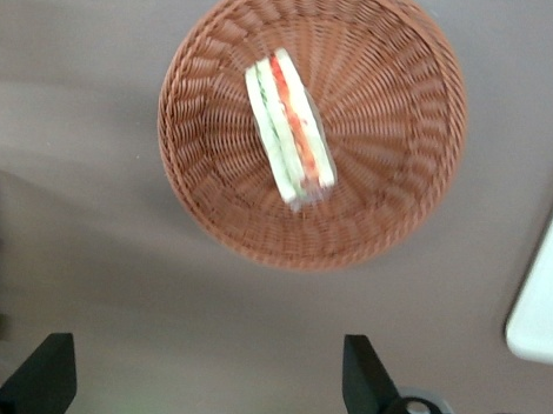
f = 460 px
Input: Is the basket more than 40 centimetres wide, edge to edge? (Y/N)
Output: N.
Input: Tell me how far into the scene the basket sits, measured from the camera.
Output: 45.6 centimetres from the camera.
